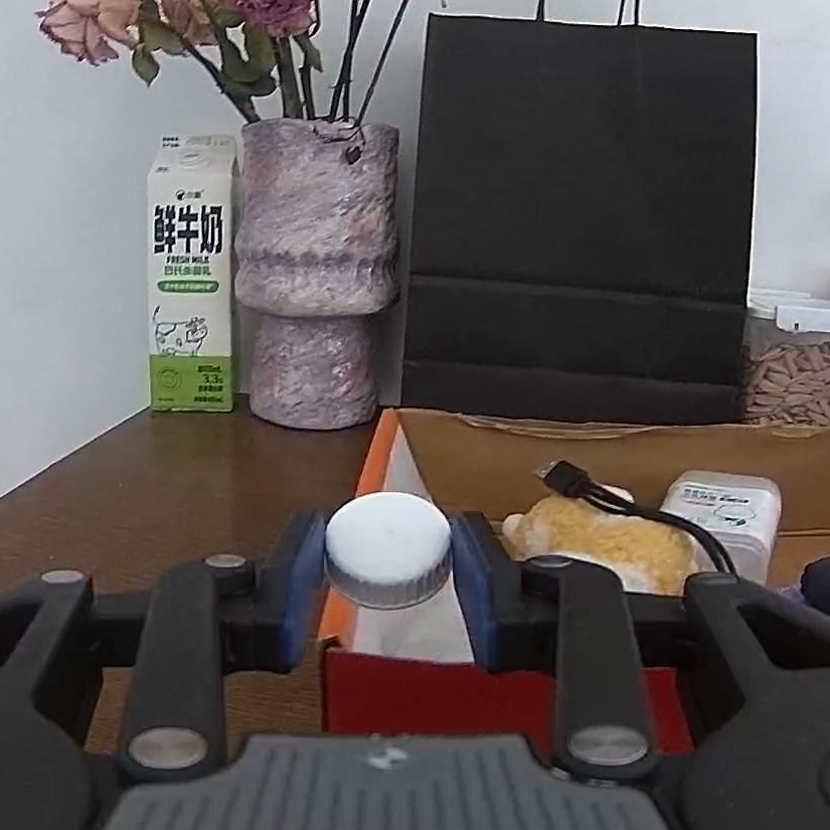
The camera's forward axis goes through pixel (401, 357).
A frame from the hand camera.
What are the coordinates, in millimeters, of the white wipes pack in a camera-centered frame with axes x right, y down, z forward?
[169, 82, 348]

